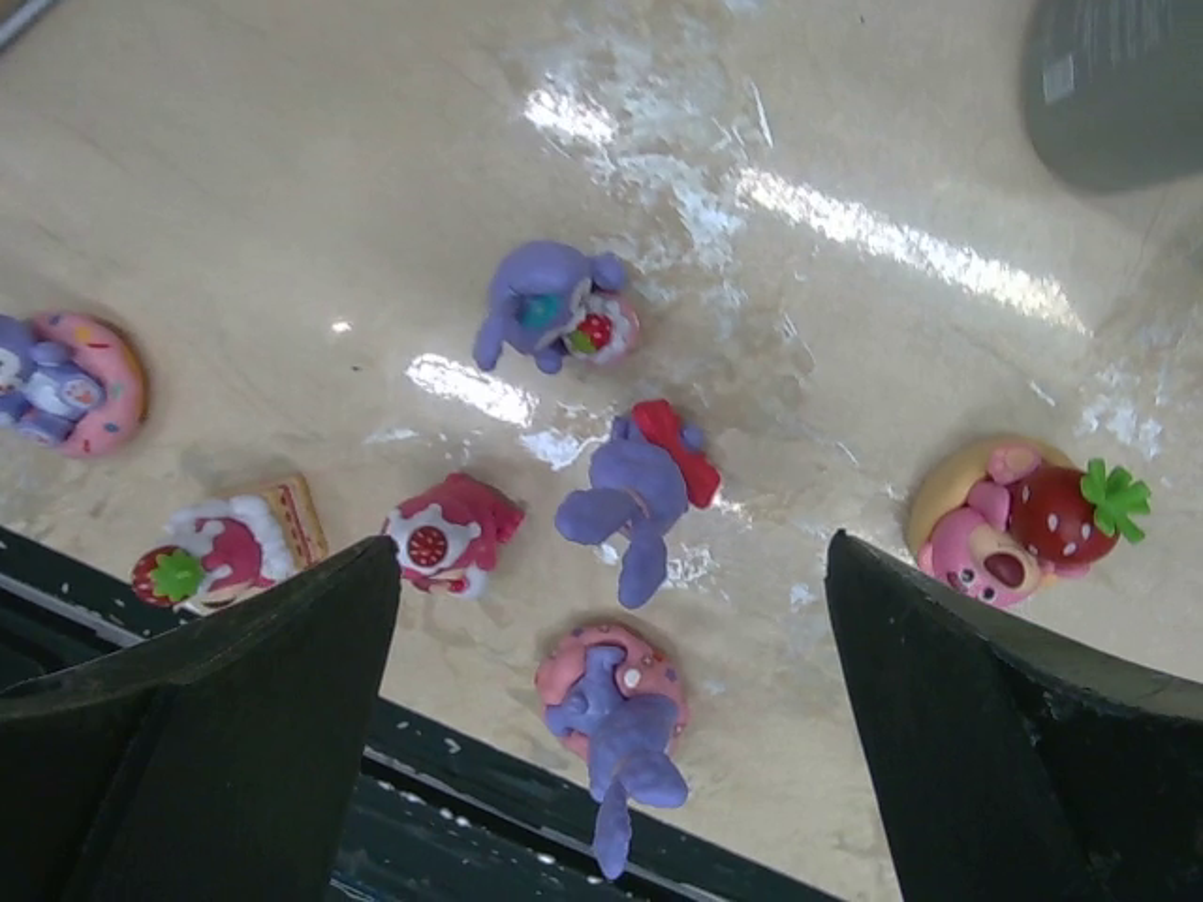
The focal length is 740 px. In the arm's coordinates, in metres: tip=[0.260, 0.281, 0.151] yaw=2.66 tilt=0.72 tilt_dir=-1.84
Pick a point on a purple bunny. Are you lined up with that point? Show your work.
Purple bunny: pixel (47, 393)
Spot straight below the gripper: (667, 466)
Error right in the image ~ -0.252 m
Error up in the image ~ 0.018 m
Image right, in the arm's axes = (cos(yaw), sin(yaw)) = (cos(2.66), sin(2.66)) = (-0.886, 0.463)
Image up, in the arm's axes = (-sin(yaw), cos(yaw)) = (-0.463, -0.886)
Move = error right * image right + error up * image up = -0.252 * (-0.886, 0.463) + 0.018 * (-0.463, -0.886) = (0.215, -0.133) m
Target = tip + move = (0.260, 0.281) + (0.215, -0.133) = (0.475, 0.148) m
Length of the move = sqrt(0.215**2 + (-0.133)**2) = 0.253 m
Lined up (within 0.02 m)? 0.253 >= 0.02, so no
